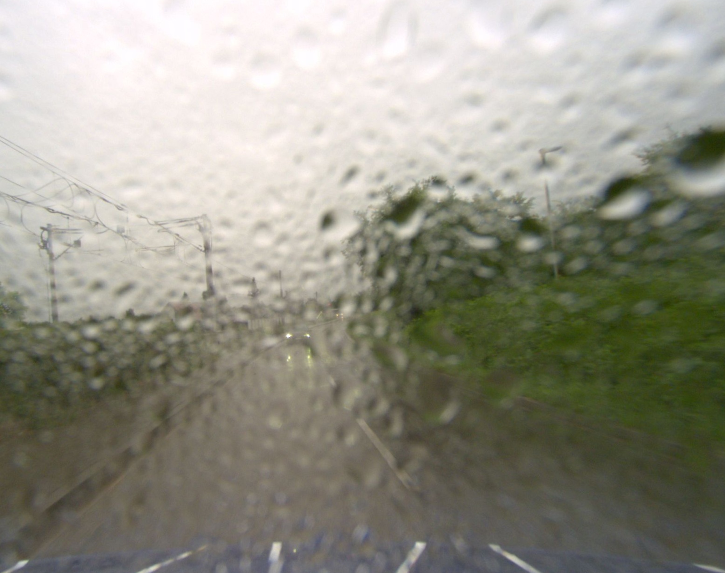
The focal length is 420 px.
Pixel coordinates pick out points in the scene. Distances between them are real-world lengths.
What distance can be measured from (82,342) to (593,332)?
9.78 metres

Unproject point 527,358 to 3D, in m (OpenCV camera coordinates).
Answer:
(3.45, 1.62, 10.06)

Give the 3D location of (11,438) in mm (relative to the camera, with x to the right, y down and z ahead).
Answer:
(-4802, 2059, 4830)

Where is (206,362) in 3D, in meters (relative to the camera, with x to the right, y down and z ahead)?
(-5.88, 2.83, 14.89)

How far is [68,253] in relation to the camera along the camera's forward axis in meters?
19.3

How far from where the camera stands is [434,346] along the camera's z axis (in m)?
15.7

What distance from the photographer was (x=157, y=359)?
1101 centimetres

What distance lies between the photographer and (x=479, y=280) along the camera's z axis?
29.9 metres

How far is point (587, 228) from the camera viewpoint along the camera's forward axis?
19129mm

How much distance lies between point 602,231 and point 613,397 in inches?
526

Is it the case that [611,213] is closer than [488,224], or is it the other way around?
[611,213]

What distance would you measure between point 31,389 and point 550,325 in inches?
395

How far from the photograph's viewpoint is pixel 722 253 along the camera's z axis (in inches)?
566

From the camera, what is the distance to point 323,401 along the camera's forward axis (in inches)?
354

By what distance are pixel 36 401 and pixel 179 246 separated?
1529 cm

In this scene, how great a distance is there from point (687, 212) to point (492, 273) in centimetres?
1165

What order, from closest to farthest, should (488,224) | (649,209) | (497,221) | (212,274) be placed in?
(649,209) < (212,274) < (497,221) < (488,224)

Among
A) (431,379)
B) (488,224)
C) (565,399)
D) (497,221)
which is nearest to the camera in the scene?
(565,399)

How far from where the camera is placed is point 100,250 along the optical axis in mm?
19669

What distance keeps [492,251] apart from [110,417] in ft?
77.1

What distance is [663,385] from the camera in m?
6.99

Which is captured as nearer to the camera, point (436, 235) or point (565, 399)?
point (565, 399)
